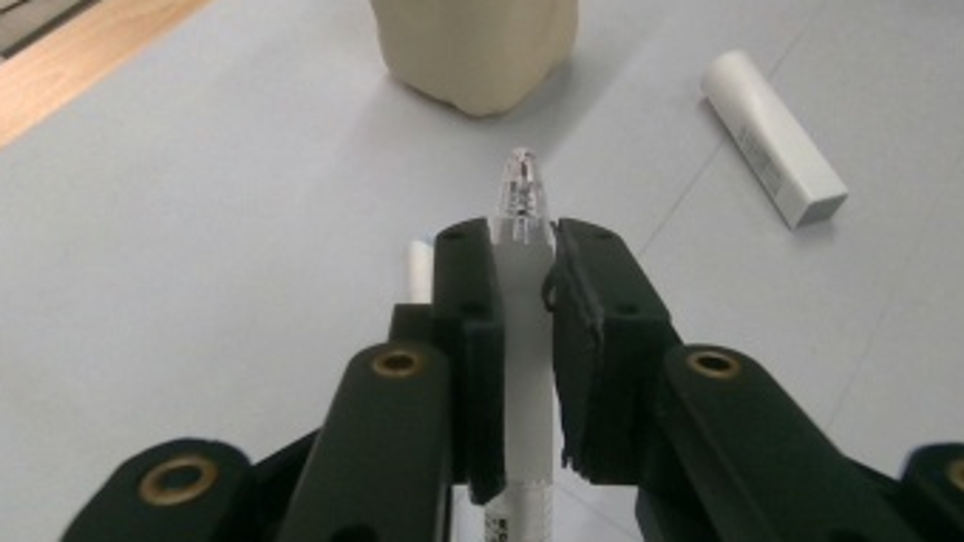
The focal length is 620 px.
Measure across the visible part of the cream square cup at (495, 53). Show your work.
Real span ≈ 9.0 cm
Edges: (384, 53), (568, 53)
Span in pixels = 568 − 384 = 184 px
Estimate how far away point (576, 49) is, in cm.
32.6
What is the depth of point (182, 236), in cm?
27.7
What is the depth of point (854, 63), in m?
0.309
